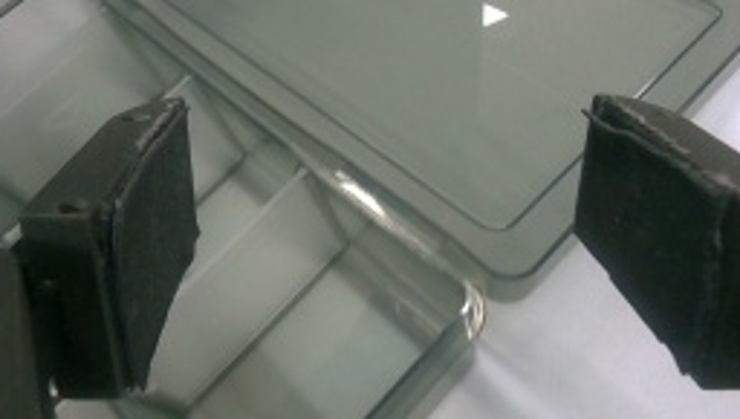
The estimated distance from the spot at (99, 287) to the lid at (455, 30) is 7 inches.
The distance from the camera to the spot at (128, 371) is 3 inches.
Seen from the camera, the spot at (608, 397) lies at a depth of 6 inches.
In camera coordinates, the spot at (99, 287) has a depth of 3 inches.
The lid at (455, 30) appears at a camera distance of 8 inches.
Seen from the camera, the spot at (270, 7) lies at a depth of 9 inches.
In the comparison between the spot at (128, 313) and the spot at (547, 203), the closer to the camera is the spot at (128, 313).
